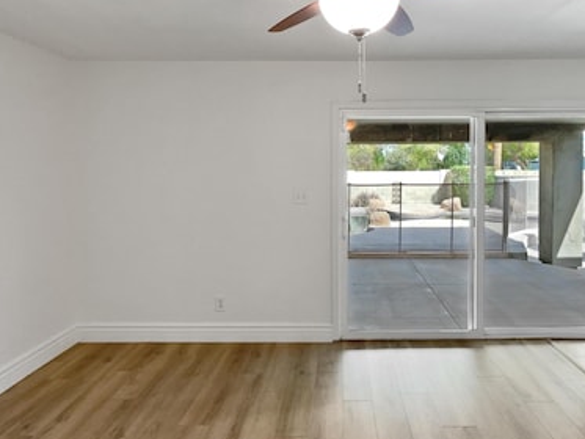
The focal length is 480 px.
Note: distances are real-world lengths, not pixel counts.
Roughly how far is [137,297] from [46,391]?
100 centimetres

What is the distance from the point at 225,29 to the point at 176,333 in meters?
2.51

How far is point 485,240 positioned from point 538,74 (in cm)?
147

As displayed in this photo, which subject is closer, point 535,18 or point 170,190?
point 535,18

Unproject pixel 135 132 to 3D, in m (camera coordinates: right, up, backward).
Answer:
(-1.29, 0.74, -4.06)

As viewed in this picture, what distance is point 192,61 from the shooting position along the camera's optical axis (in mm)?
3947

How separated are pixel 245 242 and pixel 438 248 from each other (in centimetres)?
171

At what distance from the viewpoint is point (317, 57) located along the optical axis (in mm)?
3710

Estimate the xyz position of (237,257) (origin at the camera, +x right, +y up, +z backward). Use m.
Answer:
(-0.44, -0.31, -4.08)

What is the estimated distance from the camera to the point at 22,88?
11.4 ft

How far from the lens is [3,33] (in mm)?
3237

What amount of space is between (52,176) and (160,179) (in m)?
0.78

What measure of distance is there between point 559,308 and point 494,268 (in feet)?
2.22

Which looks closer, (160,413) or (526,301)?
(160,413)

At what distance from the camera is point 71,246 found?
4139mm

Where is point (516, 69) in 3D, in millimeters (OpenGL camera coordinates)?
(1877, 1255, -3740)

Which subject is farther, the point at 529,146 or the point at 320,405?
the point at 529,146

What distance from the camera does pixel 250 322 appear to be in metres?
4.11

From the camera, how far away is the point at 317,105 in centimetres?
392

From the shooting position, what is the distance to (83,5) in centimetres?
264

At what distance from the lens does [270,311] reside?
4.10 m
